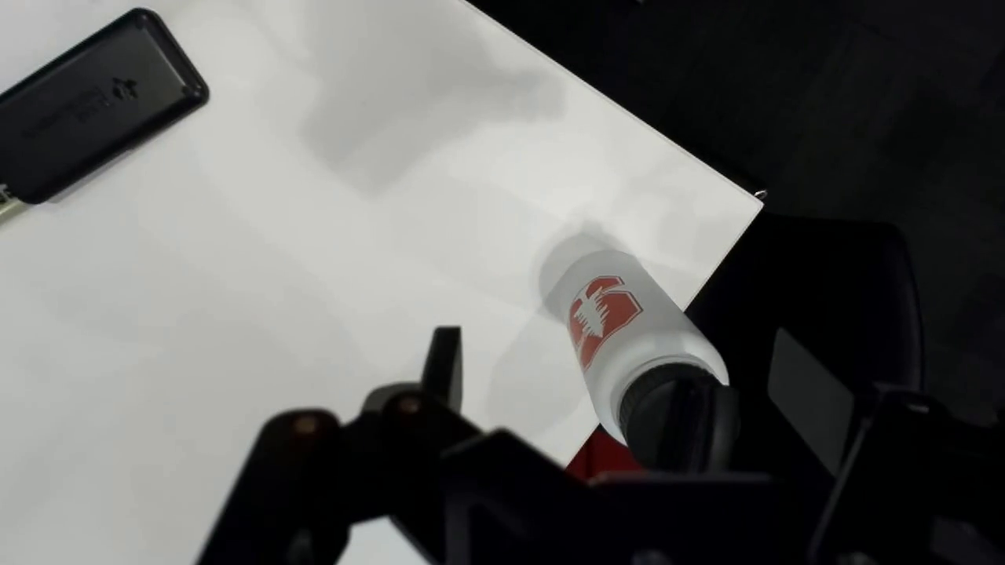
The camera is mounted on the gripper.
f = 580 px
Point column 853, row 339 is 21 mm above the work surface.
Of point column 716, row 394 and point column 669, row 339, point column 716, row 394 is higher.
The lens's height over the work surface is 532 mm.
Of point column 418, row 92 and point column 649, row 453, point column 418, row 92 is lower.
